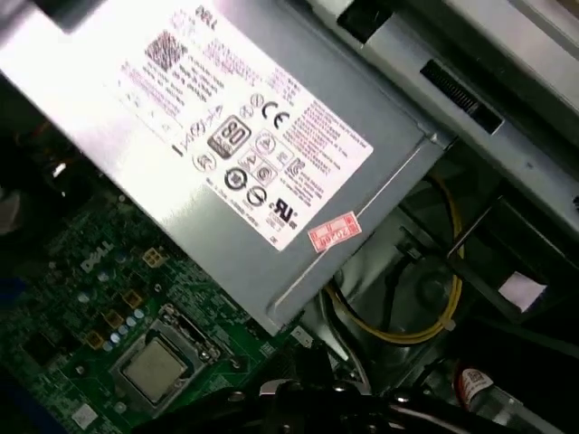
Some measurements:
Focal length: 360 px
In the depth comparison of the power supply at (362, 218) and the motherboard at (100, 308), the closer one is the power supply.
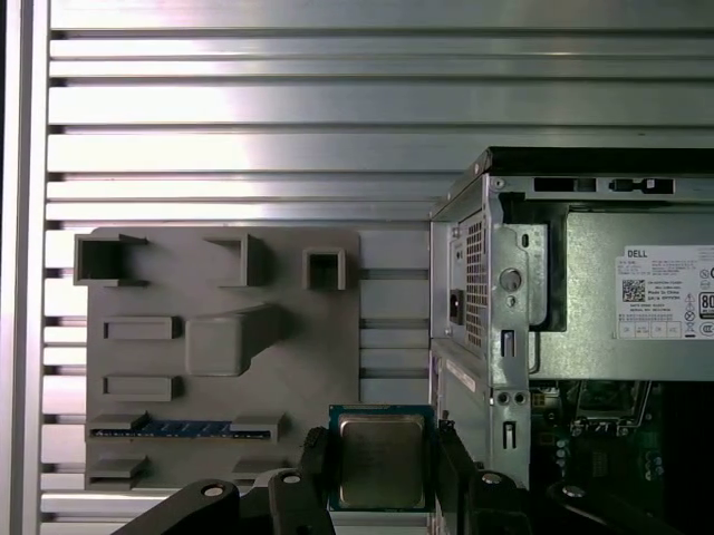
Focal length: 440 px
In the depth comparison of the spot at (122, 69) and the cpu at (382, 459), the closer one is the cpu at (382, 459).
